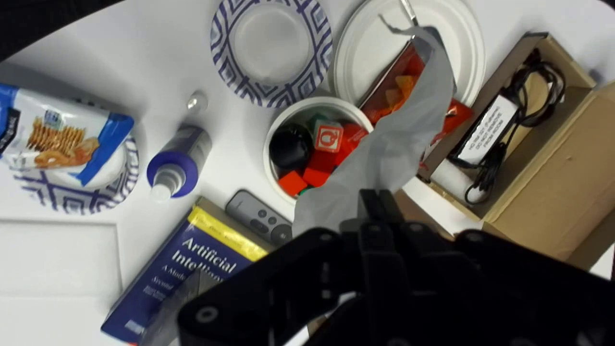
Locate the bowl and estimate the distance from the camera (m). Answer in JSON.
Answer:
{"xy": [320, 101], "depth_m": 0.442}

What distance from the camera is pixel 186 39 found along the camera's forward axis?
44.8 centimetres

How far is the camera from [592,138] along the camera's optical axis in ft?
1.67

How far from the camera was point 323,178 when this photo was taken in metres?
0.45

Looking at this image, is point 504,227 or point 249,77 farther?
point 504,227

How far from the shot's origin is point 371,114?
18.57 inches

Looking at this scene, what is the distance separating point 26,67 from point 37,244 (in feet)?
0.79

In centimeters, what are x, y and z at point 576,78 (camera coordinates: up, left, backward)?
(13.9, -38.5, -51.0)

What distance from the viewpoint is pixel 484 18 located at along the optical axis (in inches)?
19.63

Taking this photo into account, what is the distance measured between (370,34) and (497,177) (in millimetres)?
307

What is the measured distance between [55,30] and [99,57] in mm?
54

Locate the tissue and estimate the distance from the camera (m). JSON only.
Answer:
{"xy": [393, 140], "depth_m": 0.180}

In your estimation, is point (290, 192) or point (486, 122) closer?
point (290, 192)

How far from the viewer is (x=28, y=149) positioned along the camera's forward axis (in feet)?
1.30

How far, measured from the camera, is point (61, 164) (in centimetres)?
41.9

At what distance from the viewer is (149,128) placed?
47.6 cm

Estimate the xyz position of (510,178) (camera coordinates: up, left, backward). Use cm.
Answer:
(-0.6, -31.1, -54.9)

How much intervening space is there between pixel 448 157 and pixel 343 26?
24.5cm

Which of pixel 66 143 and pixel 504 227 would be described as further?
pixel 504 227
